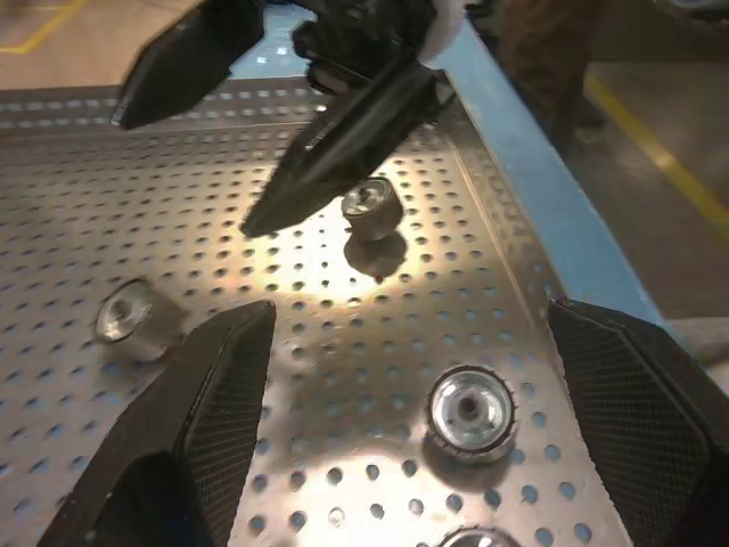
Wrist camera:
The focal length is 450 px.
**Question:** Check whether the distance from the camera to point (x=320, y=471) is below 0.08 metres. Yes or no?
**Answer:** no

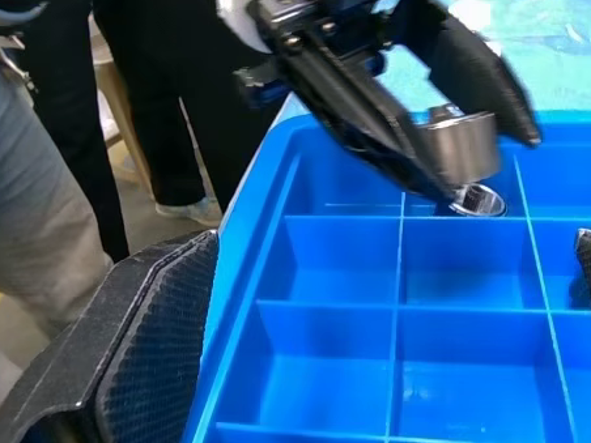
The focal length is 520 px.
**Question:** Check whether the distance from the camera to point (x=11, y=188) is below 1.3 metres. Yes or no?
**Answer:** yes

